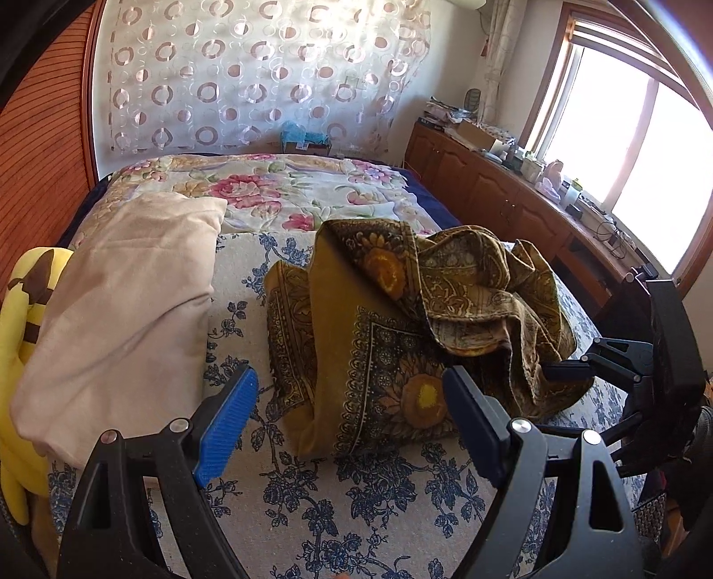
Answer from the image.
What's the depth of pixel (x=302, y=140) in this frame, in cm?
Along the camera's viewing axis, pixel (x=302, y=140) is 152.0 centimetres out.
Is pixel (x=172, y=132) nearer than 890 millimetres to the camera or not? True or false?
false
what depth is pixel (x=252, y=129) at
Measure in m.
In this image, the depth of pixel (x=252, y=129) is roughly 1.454 metres.
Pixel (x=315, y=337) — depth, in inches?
The distance from the camera to pixel (x=315, y=337) is 5.9 inches.
